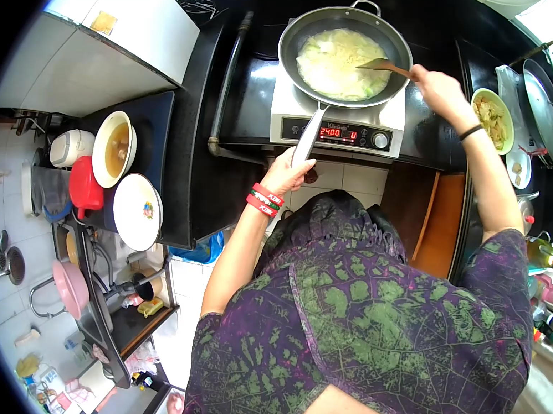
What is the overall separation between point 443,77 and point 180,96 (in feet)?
2.095

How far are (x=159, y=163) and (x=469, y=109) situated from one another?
0.686m

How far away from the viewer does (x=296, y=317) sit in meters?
0.187

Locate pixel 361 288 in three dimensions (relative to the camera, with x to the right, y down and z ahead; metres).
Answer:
(0.079, 0.078, 0.188)

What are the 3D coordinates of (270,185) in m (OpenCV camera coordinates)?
(-0.010, -0.036, 0.366)

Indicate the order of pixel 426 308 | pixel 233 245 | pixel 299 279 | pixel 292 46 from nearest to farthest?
pixel 426 308 < pixel 299 279 < pixel 233 245 < pixel 292 46

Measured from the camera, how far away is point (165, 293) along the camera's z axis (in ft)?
4.989

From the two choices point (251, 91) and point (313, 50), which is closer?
point (313, 50)

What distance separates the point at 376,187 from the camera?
1.241 meters

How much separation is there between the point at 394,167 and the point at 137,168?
1200mm

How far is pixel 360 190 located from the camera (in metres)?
1.270

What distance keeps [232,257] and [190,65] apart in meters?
0.576

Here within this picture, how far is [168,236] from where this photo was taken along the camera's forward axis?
587 millimetres

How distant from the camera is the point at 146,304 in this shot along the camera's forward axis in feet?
4.633

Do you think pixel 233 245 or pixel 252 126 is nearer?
pixel 233 245

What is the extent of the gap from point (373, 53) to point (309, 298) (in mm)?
620

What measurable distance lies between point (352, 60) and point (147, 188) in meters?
0.659

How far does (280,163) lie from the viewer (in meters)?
0.384

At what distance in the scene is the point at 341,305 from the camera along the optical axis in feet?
0.605

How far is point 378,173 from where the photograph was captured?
1207 mm

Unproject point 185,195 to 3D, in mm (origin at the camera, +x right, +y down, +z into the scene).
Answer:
(-251, -33, 563)

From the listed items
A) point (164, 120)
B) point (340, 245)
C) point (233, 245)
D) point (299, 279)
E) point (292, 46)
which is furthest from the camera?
point (164, 120)

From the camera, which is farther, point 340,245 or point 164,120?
point 164,120
